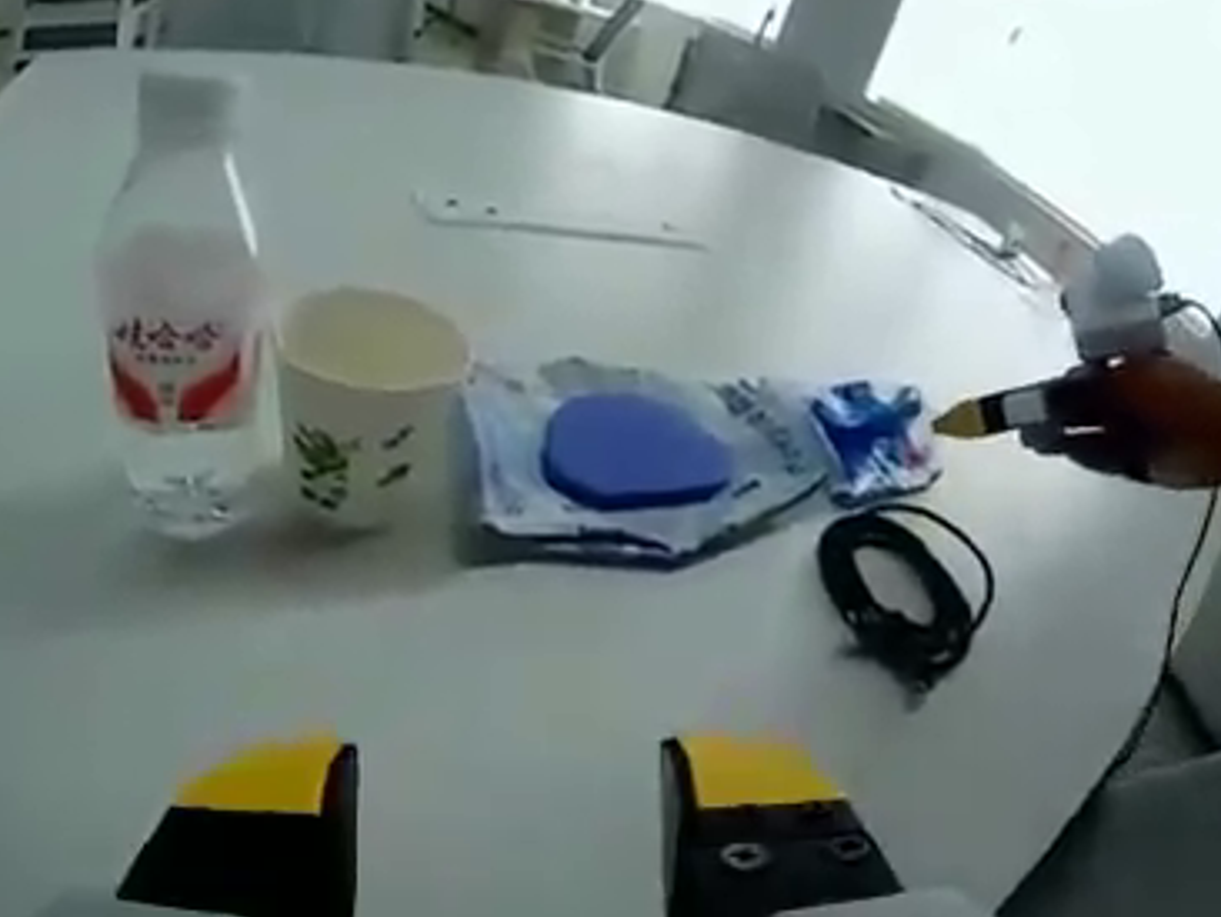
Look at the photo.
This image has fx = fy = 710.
Input: Consider two claims. First: the paper cup is farther from the lens than the blue disc. Second: the blue disc is farther from the lens than the paper cup. Which one is correct, the first claim or the second claim?
Output: The second claim
Input: Would a camera move just long enough to touch the paper cup be too short to touch the blue disc?
Output: Yes
Input: Put a dot at the midpoint of the paper cup and the blue disc: is the paper cup to the dot's left or right?
Output: Left
Input: After rotating the image 360 degrees, does the blue disc appear to the left of the paper cup?
Output: No
